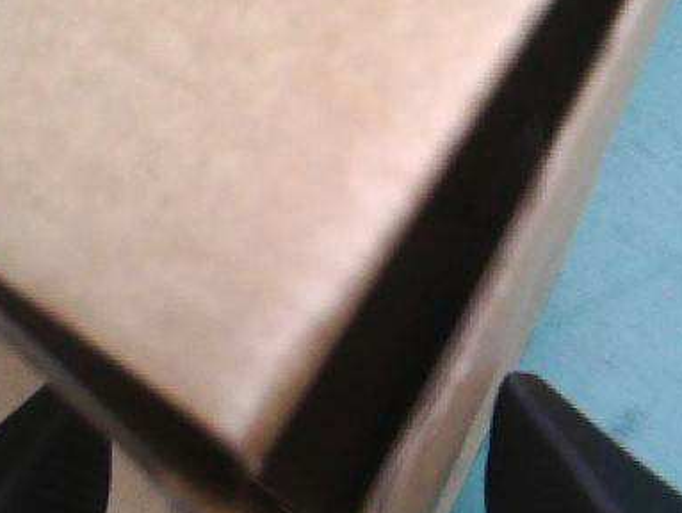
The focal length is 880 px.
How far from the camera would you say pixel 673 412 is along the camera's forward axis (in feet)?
0.794

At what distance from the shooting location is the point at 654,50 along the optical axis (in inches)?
10.64

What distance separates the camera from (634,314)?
25.0 cm

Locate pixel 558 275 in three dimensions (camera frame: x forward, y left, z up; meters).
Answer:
(0.254, -0.061, -0.005)

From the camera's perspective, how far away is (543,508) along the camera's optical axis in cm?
10.3

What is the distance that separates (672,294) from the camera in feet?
0.821

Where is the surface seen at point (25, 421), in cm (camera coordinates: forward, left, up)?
(10.0, 3.6, -1.9)

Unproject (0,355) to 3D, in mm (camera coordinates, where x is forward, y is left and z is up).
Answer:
(258, 101, -29)

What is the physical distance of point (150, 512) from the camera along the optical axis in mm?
243

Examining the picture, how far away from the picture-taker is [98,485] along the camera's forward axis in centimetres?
11.5

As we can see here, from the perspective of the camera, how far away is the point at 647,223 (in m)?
0.256

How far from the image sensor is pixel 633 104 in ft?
0.873
